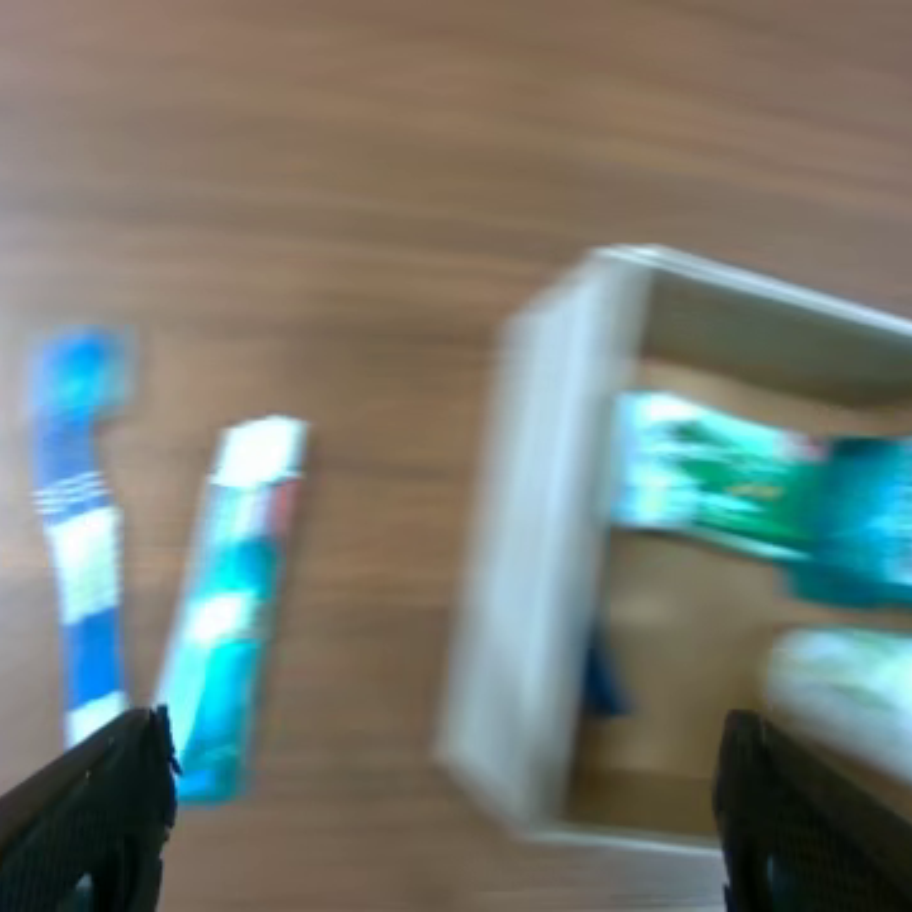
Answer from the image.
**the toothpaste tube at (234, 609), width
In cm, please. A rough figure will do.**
4 cm

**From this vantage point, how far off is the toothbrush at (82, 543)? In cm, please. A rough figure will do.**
31 cm

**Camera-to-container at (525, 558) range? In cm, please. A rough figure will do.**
28 cm

